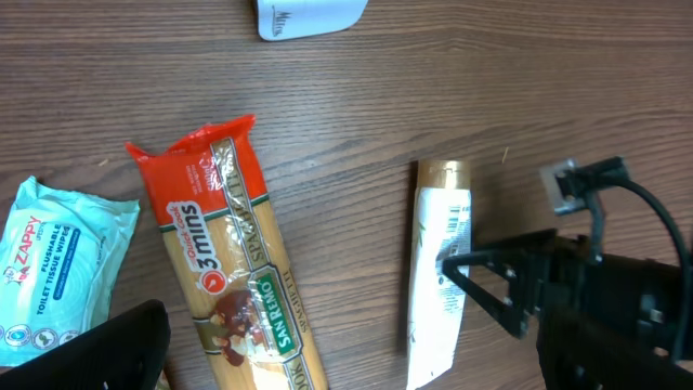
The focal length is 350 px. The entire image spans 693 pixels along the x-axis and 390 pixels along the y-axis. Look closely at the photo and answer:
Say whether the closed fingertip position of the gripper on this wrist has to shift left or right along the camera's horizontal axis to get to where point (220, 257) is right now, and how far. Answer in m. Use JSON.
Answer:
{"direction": "left", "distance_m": 0.093}

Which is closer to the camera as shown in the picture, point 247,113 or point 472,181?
point 247,113

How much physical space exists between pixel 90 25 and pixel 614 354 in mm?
349

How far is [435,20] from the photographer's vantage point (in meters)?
0.343

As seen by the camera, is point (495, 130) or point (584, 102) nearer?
point (495, 130)

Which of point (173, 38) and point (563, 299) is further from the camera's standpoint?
point (173, 38)

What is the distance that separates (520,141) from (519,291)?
0.639 feet

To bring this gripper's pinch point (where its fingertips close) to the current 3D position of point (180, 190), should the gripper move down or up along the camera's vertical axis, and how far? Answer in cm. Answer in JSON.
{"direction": "up", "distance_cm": 3.8}

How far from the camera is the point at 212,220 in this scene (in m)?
0.255

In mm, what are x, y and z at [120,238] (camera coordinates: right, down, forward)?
(-163, 30, 250)

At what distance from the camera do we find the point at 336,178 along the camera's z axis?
32.1cm

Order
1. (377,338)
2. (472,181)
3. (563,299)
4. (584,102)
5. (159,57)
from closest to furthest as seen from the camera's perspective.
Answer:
1. (563,299)
2. (159,57)
3. (377,338)
4. (472,181)
5. (584,102)

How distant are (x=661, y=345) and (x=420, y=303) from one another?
0.162 metres

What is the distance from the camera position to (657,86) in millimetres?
437

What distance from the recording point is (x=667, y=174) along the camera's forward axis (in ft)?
1.472

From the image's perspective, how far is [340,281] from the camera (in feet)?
1.071

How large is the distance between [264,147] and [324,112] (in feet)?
0.203

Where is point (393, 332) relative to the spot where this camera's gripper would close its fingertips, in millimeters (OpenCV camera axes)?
(46, 99, 249)

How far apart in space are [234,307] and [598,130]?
439 mm

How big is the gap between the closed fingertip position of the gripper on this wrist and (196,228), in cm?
19.2

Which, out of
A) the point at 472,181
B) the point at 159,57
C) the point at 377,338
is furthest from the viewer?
the point at 472,181

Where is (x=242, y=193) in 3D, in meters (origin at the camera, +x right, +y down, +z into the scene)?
(-0.079, -0.002, 0.263)

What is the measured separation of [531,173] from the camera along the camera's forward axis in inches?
15.15

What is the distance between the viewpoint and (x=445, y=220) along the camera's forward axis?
30.4cm

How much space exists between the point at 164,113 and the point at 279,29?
0.114 m

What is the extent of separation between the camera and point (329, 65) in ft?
1.032

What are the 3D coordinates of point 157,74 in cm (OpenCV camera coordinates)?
(-15.0, -9.6, 27.5)
